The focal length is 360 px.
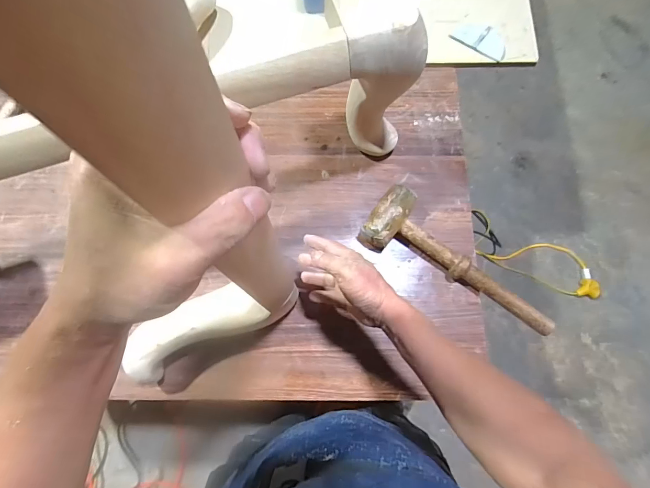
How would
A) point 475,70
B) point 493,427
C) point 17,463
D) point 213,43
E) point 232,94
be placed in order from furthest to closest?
point 475,70
point 213,43
point 232,94
point 493,427
point 17,463

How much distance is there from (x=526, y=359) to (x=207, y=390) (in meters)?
1.203

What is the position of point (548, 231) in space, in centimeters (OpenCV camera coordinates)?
(91.3, -5.2, 146.4)

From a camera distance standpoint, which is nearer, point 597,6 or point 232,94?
point 232,94

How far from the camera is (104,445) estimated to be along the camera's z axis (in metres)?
1.314

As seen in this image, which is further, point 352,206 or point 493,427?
point 352,206

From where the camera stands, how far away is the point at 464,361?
0.373 m

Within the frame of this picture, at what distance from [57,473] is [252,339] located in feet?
1.394

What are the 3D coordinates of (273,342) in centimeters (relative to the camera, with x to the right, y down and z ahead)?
(-8.8, 17.0, 61.7)

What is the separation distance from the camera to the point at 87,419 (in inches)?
8.34

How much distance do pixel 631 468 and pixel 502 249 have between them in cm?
82.4

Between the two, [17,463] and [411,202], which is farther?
[411,202]

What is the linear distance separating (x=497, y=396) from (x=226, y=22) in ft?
2.831

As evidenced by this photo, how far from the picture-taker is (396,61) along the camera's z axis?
0.458 m

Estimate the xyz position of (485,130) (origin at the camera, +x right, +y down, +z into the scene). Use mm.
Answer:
(692, -487, 1542)

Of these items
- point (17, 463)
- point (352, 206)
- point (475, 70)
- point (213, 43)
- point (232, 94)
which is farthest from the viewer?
point (475, 70)

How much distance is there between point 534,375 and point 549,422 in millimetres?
1219

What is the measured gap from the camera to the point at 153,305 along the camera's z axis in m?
0.173

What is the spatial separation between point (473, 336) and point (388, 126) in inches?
16.12

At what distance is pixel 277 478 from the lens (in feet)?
1.166

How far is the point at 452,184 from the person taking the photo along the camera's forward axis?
692 millimetres

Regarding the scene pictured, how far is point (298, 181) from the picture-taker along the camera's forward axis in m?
0.691

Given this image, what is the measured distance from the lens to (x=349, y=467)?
34.5cm
